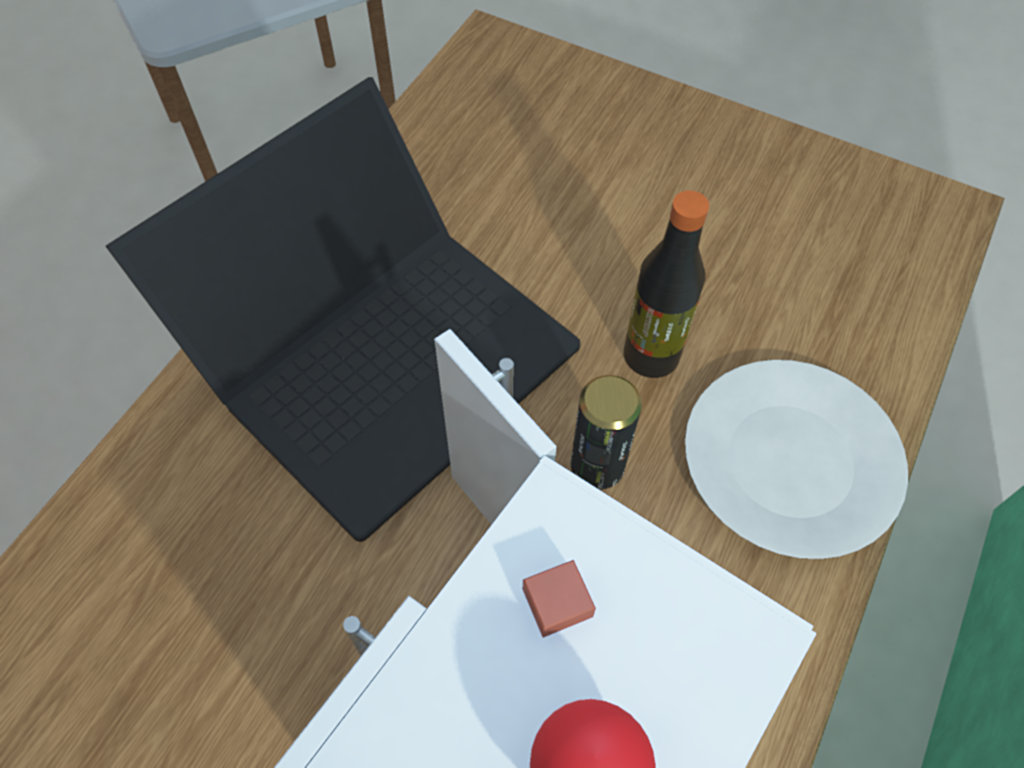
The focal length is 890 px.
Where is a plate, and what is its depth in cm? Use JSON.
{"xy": [796, 459], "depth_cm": 86.6}
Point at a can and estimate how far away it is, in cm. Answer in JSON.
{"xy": [605, 430], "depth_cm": 74.3}
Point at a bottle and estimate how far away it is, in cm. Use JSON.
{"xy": [668, 291], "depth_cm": 79.4}
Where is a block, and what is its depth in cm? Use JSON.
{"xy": [558, 598], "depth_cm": 52.7}
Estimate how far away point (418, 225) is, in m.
0.970
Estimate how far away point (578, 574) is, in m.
0.534
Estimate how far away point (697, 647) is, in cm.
53.4
